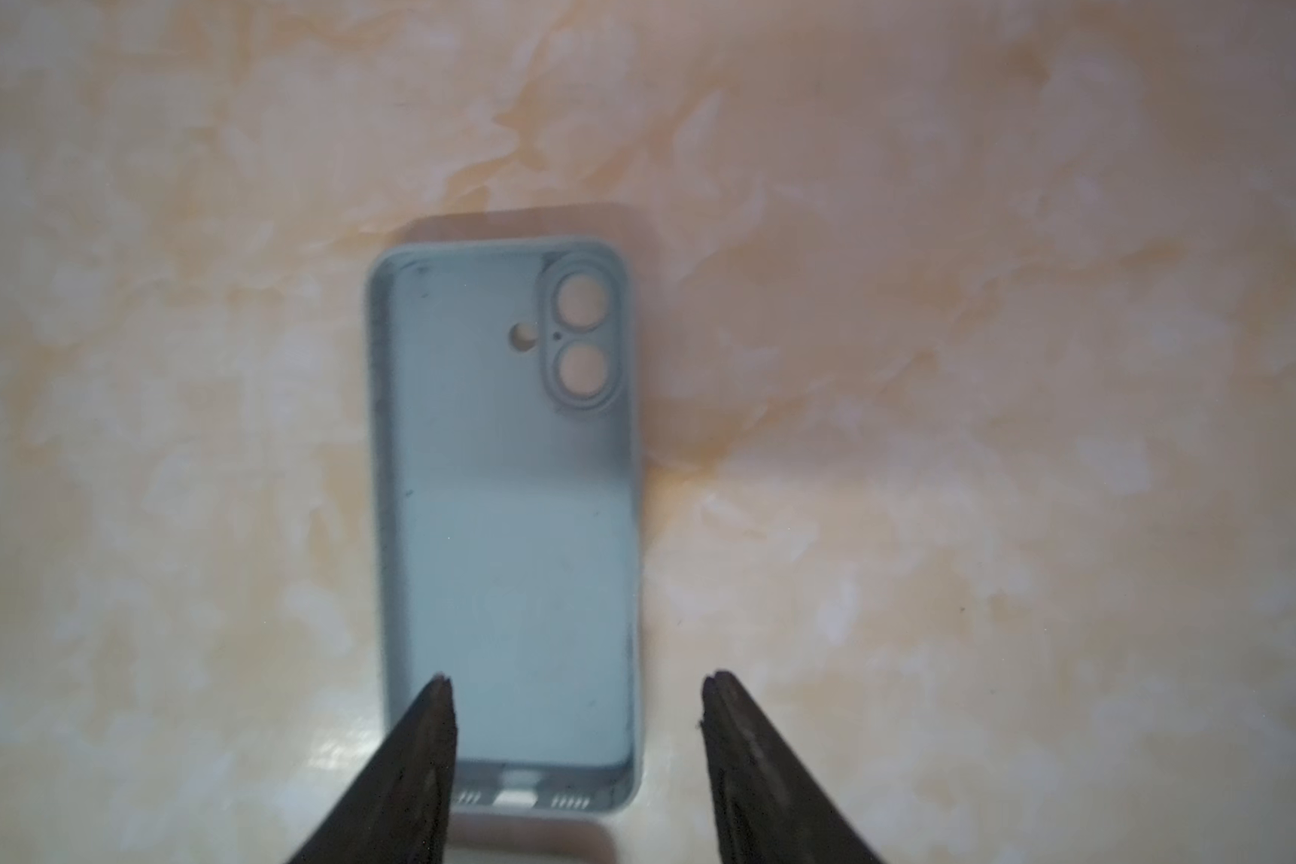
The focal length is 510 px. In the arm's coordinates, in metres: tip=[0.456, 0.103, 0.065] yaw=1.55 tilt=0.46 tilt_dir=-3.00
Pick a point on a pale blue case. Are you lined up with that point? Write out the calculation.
Pale blue case: at (505, 462)
Spot straight below the gripper: (597, 608)
Offset right in the picture: about -0.026 m
Offset up in the picture: about 0.038 m
Picture right, in the arm's axes = (cos(yaw), sin(yaw)) = (cos(1.55), sin(1.55)) = (0.021, 1.000)
Picture up, in the arm's axes = (-sin(yaw), cos(yaw)) = (-1.000, 0.021)
Move = offset right * picture right + offset up * picture up = -0.026 * (0.021, 1.000) + 0.038 * (-1.000, 0.021) = (-0.039, -0.025) m
Goal = tip + move = (0.456, 0.103) + (-0.039, -0.025) = (0.417, 0.078) m
Length of the move = sqrt((-0.039)^2 + (-0.025)^2) = 0.046 m
Lined up (within 0.02 m)? 0.046 >= 0.02, so no
